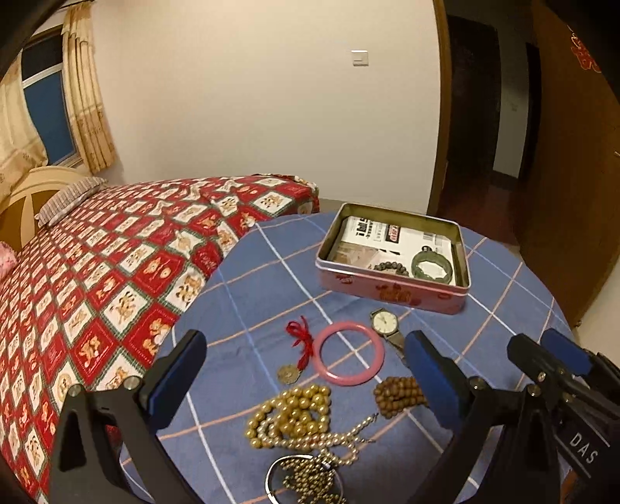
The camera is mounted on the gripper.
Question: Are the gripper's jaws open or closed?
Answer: Open

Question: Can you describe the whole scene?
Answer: A gripper reaches over a round table in a bedroom, where beaded jewellery, a pink bangle, a watch and an open tin are laid out on a blue cloth. A bed with a red patterned cover stands to the left, beside a curtained window. On the right, an open doorway leads into a darker area.

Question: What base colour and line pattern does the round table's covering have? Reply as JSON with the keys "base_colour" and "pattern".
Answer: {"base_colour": "blue", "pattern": "checked lines"}

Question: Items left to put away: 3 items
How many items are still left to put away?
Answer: 3 items

Question: Give an estimate of the distance between the coin seen at <300, 341> and the pink tin box seen at <391, 289>. Give it in inches. Digits only.
Answer: 4.8

